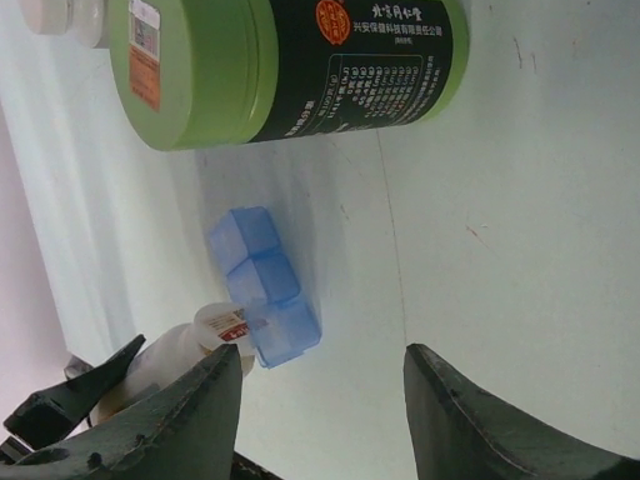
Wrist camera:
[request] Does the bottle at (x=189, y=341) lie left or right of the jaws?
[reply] Hmm, left.
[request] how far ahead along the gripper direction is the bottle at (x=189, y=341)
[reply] 70 millimeters more.
